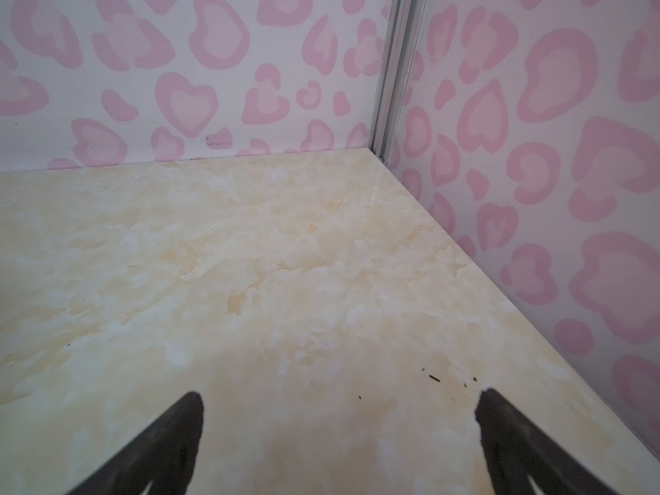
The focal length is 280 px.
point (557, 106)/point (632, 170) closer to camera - Point (632, 170)
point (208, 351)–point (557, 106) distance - 14in
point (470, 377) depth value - 8in
